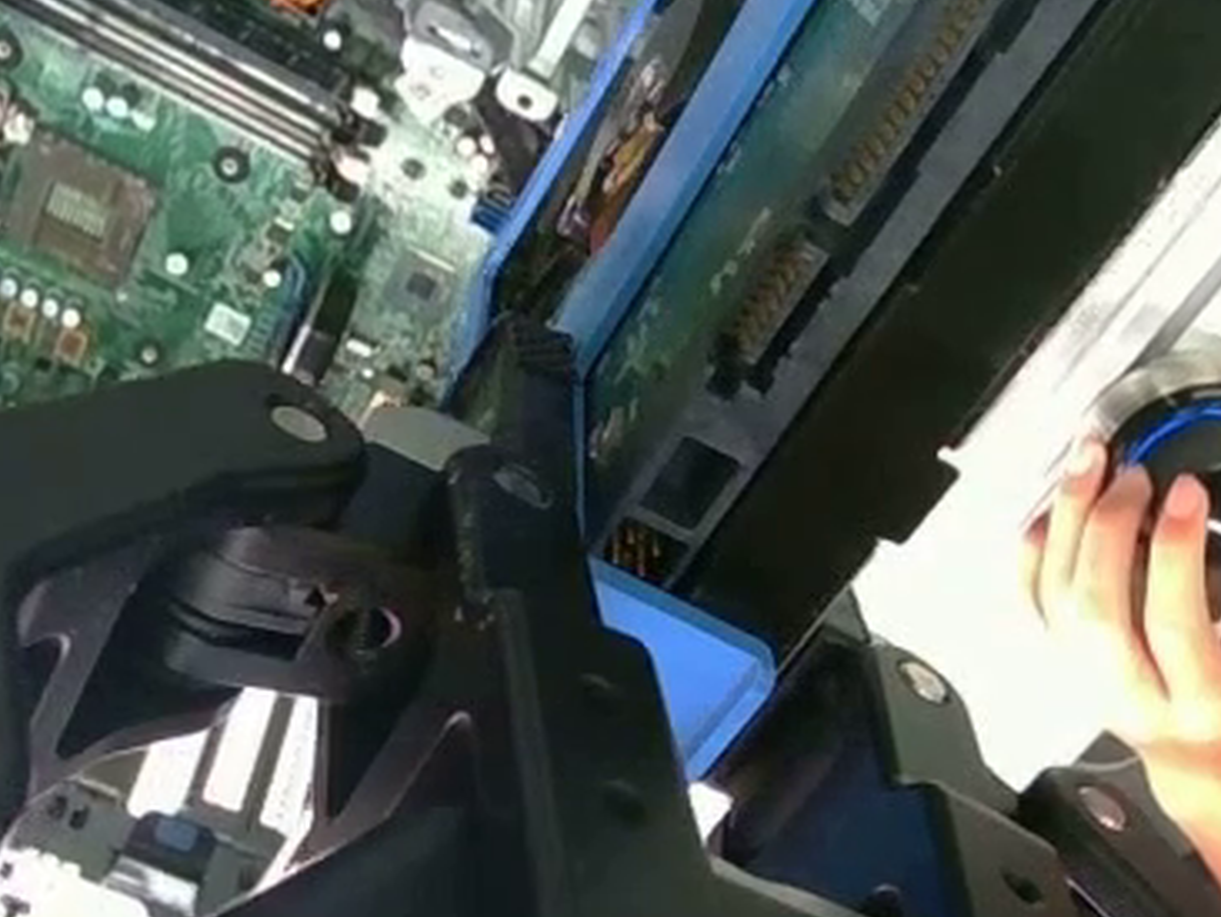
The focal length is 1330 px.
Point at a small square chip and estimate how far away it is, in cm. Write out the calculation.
Location: (78, 208)
Opposite edges: (18, 180), (137, 239)
Apparent span = √((137 − 18)² + (239 − 180)²) = 133 px
True span ≈ 4.1 cm
Depth = focal length × true span / apparent span = 1330 × 4.1 / 133 = 41.0 cm
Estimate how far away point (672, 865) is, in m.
0.078
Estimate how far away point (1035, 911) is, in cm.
9.3
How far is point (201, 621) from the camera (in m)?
0.102
